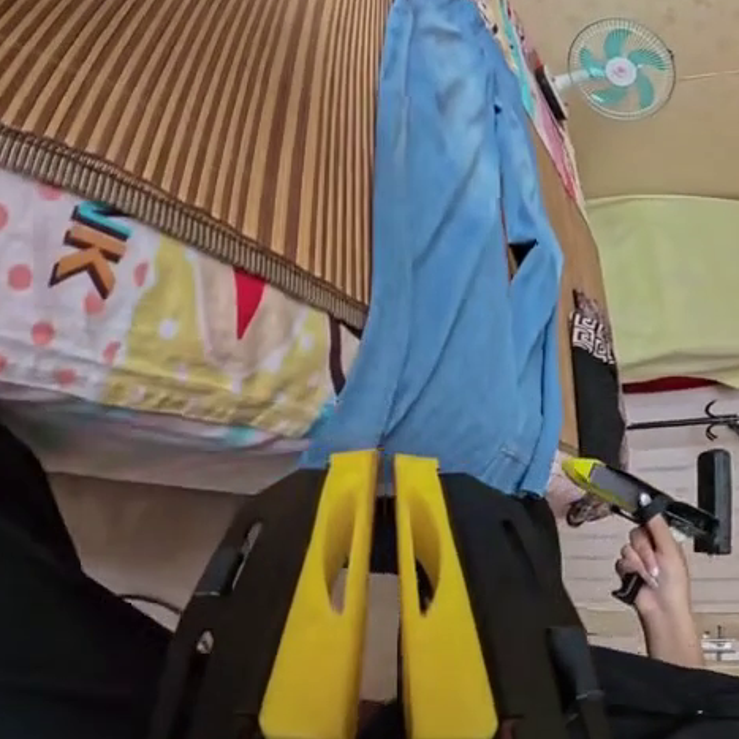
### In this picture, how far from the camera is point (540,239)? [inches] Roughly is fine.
Estimated at 24 inches.

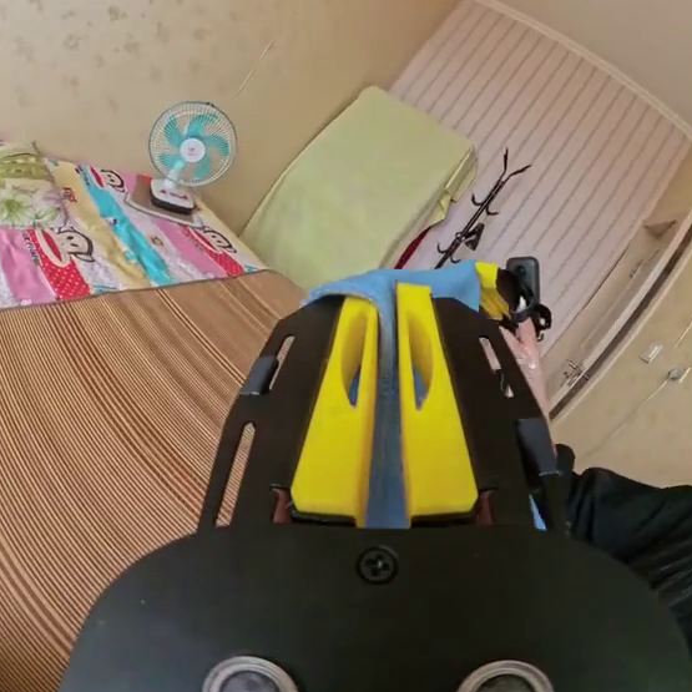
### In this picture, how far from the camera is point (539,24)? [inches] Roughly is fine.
Estimated at 65 inches.

